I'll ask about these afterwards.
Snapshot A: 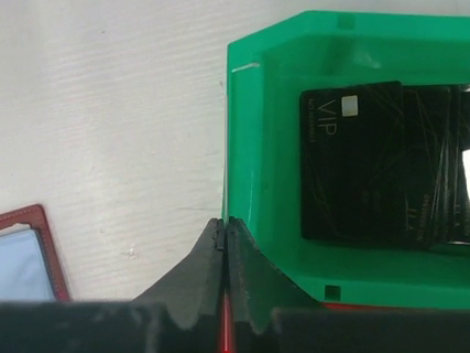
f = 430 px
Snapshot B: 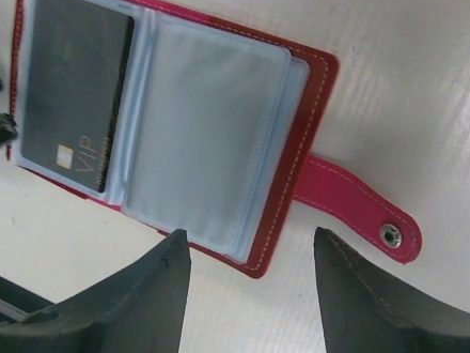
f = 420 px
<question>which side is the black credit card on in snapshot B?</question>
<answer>Left</answer>
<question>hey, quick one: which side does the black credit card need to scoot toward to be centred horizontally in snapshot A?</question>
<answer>Left</answer>
